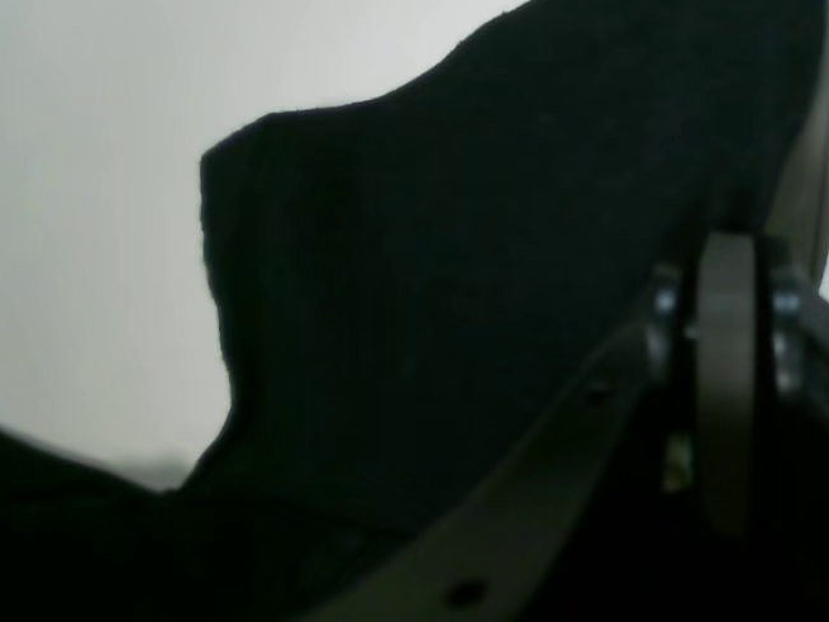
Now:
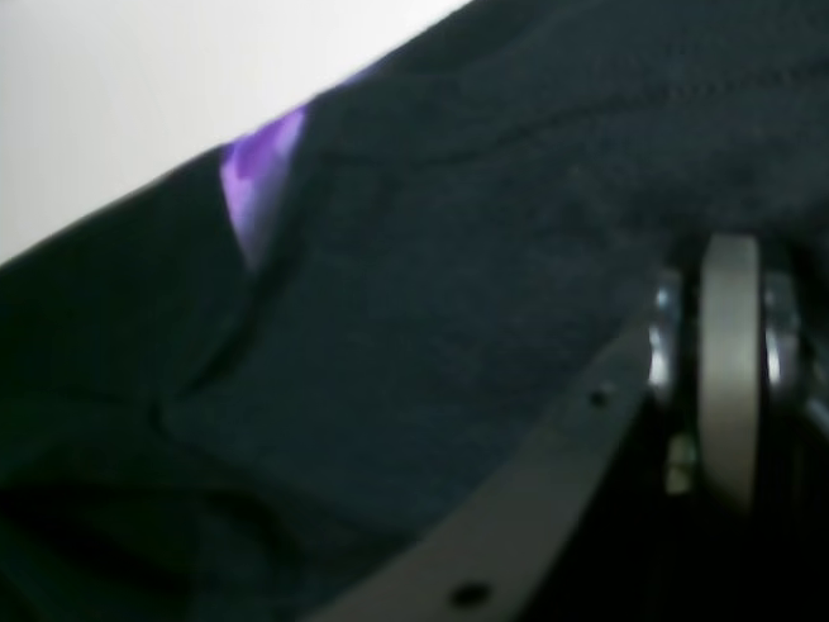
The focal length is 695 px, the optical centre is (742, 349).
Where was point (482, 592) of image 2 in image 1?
on the gripper
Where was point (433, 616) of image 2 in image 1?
on the gripper
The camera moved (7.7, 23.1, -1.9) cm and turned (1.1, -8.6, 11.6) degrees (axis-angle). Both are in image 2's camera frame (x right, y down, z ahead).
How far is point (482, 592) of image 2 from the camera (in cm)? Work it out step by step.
Match in image 1: it moves with the camera, so can't triangulate
Depth ≈ 5.8 cm
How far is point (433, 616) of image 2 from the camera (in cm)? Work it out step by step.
Match in image 1: it moves with the camera, so can't triangulate
Depth ≈ 5.4 cm
